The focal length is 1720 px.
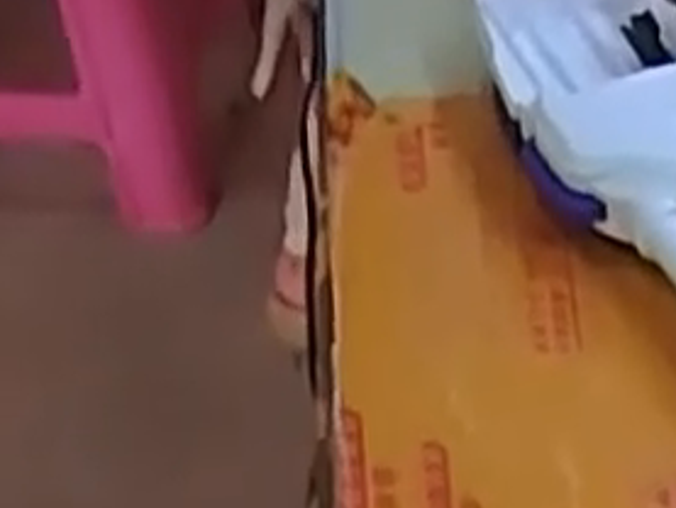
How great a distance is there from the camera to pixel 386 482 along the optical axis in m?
0.41

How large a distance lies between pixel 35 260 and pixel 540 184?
40.33 inches

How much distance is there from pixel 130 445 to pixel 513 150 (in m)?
0.91

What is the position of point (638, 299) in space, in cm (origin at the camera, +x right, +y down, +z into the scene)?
(8.0, 1.2, 45.5)

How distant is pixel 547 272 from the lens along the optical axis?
1.533 feet

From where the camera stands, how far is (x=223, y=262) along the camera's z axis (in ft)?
4.61

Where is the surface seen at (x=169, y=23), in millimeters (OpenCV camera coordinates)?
(-144, -201, 1580)

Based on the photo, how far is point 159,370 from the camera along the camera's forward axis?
1.38 m

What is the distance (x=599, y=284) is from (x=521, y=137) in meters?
0.05

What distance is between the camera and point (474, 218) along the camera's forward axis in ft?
1.59

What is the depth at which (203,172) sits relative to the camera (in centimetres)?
168.6

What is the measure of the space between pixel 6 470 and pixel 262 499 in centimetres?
22.3

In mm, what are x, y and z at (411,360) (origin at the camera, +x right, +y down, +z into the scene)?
(19, 28, 456)

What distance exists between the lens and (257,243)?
1396mm

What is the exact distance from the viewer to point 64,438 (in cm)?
137.7

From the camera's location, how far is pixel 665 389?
1.428 ft
